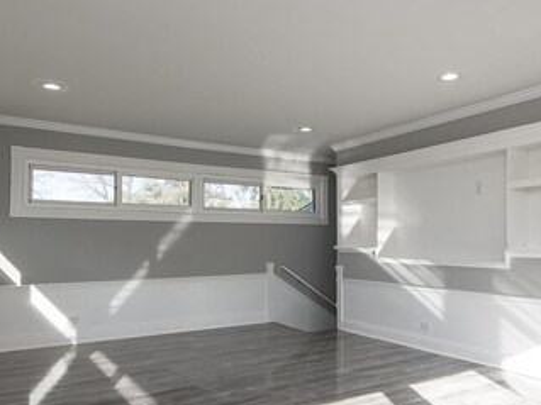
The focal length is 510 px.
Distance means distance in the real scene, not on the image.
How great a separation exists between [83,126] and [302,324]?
403 cm

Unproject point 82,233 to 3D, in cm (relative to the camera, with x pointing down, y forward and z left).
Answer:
(38, 631, 220)

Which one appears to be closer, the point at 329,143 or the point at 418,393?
the point at 418,393

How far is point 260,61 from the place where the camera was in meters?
3.97

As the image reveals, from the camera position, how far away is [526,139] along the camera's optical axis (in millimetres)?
4415

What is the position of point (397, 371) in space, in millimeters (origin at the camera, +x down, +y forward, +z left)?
(1573, 4525, -1184)

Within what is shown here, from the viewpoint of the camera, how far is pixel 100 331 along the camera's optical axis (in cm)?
627

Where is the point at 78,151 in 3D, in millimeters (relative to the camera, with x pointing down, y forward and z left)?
(-578, 6342, 2218)

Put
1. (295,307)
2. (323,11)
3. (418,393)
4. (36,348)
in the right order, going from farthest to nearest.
(295,307) → (36,348) → (418,393) → (323,11)

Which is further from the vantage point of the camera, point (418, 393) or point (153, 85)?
point (153, 85)

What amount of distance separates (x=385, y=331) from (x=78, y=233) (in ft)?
12.6

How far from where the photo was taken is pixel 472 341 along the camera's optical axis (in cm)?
486

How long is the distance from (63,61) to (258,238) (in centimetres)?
389

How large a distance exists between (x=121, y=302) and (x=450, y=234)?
13.2 feet

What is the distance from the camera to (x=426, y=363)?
4802mm

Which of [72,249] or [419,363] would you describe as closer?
[419,363]

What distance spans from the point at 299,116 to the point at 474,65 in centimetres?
209

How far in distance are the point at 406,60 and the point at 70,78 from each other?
2789 mm

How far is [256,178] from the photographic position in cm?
748

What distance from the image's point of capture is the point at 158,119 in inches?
232

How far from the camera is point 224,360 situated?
203 inches

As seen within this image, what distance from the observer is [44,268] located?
607cm

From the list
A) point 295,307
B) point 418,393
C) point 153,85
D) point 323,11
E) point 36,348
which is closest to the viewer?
point 323,11
